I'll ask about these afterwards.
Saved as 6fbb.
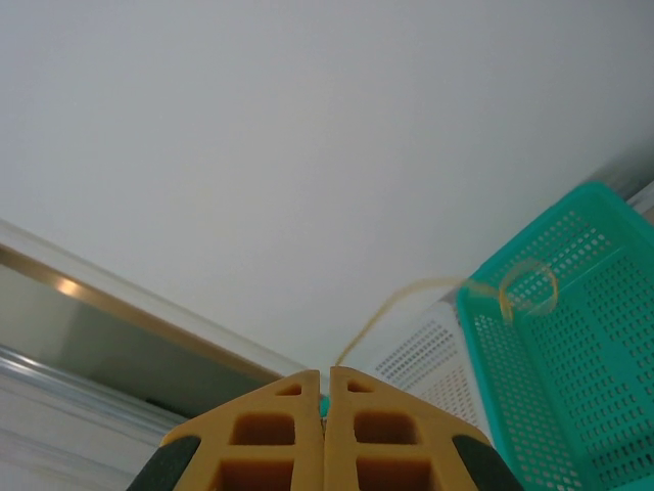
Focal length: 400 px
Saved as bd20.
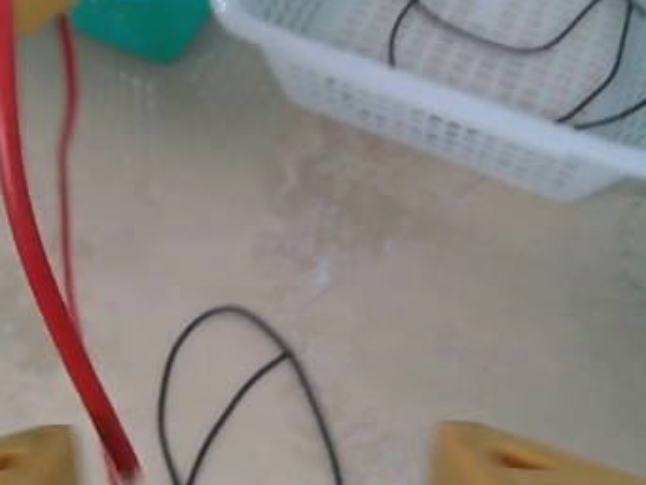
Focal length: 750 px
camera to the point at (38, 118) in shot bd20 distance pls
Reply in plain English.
Maybe 47.4 cm.
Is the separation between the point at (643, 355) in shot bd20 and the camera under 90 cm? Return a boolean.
true
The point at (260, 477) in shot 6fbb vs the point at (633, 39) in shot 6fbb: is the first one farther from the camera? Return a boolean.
false
